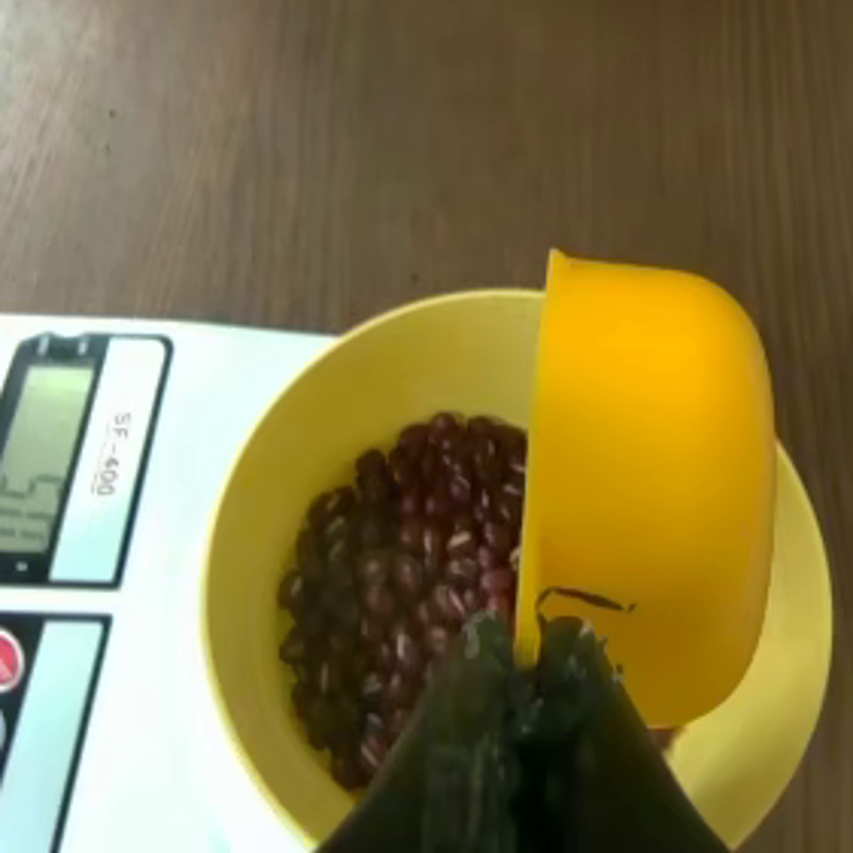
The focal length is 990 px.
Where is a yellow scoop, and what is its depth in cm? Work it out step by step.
Position in the image: (651, 462)
Edge pixels: (529, 484), (771, 503)
Size in pixels = √((771 - 529)² + (503 - 484)²) = 243 px
Physical size ≈ 3.0 cm
Distance from the camera = focal length · physical size / size in pixels = 990 · 3.0 / 243 = 12.2 cm
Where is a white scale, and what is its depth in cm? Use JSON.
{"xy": [10, 730], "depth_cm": 21.4}
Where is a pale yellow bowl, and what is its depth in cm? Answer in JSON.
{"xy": [435, 356], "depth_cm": 22.3}
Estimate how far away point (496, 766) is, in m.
0.069
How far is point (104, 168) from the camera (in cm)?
31.4
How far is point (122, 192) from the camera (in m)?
0.311
